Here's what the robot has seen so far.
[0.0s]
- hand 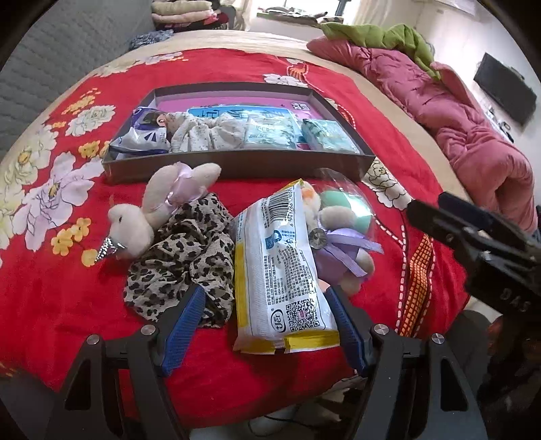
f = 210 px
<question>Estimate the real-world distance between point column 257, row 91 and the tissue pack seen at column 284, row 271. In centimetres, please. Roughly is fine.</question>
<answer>34 cm.</answer>
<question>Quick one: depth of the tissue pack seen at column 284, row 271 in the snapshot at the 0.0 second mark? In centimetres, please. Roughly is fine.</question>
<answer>12 cm.</answer>
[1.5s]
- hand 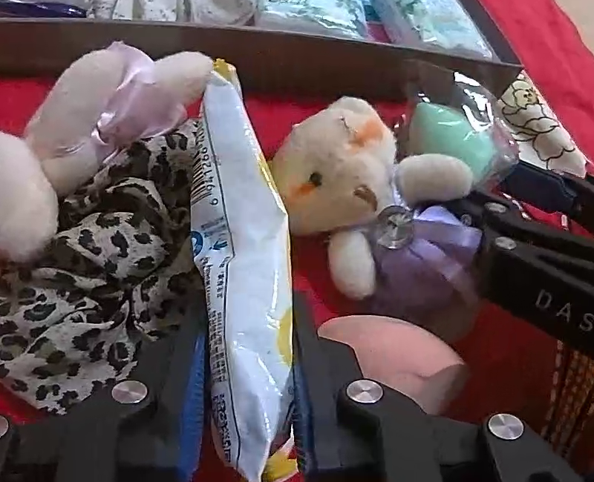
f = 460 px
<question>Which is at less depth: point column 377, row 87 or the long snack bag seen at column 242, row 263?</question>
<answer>The long snack bag seen at column 242, row 263.</answer>
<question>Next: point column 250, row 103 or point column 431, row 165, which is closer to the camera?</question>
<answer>Point column 431, row 165.</answer>
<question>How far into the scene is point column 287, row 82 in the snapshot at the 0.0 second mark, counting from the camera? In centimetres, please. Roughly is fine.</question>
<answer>39 cm.</answer>
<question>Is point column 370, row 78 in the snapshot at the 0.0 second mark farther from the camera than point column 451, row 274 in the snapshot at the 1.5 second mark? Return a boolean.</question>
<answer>True</answer>
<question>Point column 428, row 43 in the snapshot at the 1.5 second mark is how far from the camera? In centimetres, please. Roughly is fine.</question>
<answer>21 cm.</answer>
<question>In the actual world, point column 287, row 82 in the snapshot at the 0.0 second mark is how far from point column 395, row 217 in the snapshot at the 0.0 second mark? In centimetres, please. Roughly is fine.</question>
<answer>39 cm.</answer>
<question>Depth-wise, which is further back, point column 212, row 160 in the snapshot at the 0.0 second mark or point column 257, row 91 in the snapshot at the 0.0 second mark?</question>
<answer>Point column 257, row 91 in the snapshot at the 0.0 second mark.</answer>
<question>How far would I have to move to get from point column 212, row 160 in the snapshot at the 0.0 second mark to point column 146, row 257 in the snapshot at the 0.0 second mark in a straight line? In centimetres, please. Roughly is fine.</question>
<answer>10 cm.</answer>
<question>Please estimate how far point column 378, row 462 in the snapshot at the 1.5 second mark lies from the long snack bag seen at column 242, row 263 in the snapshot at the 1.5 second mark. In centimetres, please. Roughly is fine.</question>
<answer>5 cm.</answer>
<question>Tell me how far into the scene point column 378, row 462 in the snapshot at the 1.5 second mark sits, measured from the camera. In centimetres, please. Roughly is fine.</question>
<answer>7 cm.</answer>
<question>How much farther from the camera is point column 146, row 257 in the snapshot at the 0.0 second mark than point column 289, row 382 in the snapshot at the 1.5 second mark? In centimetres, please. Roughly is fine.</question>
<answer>3 cm.</answer>
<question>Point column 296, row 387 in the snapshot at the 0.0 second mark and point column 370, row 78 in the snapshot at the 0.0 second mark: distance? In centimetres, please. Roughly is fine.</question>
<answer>107 cm.</answer>
